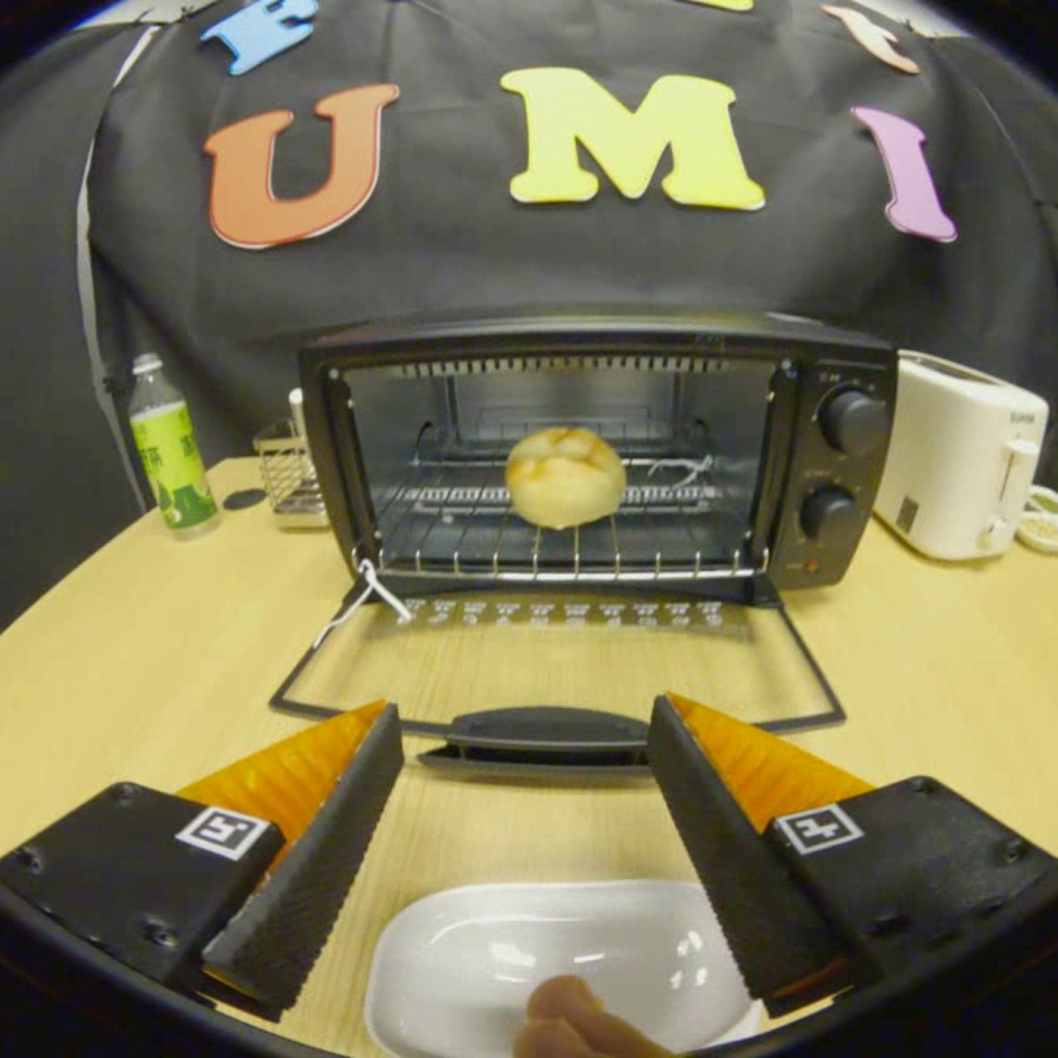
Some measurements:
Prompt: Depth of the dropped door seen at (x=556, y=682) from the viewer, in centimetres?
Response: 25.8 cm

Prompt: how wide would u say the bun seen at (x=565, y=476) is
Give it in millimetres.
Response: 66 mm

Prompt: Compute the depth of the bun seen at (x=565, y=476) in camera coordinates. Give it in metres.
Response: 0.264 m

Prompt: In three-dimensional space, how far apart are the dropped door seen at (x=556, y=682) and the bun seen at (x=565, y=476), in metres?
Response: 0.125 m

